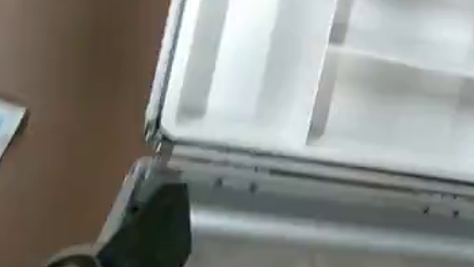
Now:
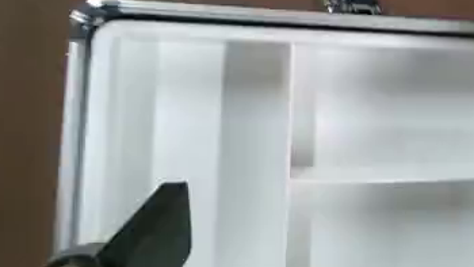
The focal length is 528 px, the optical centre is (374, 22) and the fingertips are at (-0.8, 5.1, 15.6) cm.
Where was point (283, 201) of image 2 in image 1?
[320, 60]
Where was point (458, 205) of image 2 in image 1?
[448, 96]
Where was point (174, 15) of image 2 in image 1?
out of view
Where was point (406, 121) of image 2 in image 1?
[421, 22]
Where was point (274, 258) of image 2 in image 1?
[306, 100]
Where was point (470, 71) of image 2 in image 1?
out of view
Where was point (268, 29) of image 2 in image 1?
out of view
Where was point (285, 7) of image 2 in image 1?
out of view
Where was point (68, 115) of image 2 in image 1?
out of view
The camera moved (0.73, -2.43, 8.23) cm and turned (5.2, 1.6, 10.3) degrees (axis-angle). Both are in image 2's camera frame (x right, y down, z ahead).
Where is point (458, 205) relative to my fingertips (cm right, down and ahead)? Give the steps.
Match in image 1: (448, 96)
Lens distortion: small
Without the rotation = (448, 96) rotated by (-5.2, -1.6, -10.3) degrees = (451, 132)
Shift in y = 132 - 205 = -73 px
Pixels from centre = 132 - 22 = 110 px
Depth = (focal length · move down - pixels from centre · move ahead) / shift = (528 · (-2.43) - 110 · 8.23) / (-73) = (-1283.04 - 905.3) / (-73) = -2188.34 / (-73) = 30.0 cm
Right of the camera = (x - centre x) · depth / focal length = (458 - 374) · 30.0 / 528 = 4.8 cm
Down from the camera = (y - centre y) · depth / focal length = (205 - 22) · 30.0 / 528 = 10.4 cm
Offset = (right, down, depth) - fingertips = (4.8, 10.4, 30.0) - (-0.8, 5.1, 15.6) = (5.6, 5.3, 14.4) cm
Would closing now pinch that exact spot? no
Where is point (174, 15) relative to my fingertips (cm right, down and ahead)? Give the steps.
Match in image 1: out of view, so can't triangulate
Depth ≈ 23.3 cm
Right of the camera = (x - centre x) · depth / focal length = (174 - 374) · 23.3 / 528 = -8.8 cm
Down from the camera = (y - centre y) · depth / focal length = (15 - 22) · 23.3 / 528 = -0.3 cm
Offset = (right, down, depth) - fingertips = (-8.8, -0.3, 23.3) - (-0.8, 5.1, 15.6) = (-8.0, -5.4, 7.7) cm
Would closing now pinch that exact spot? no
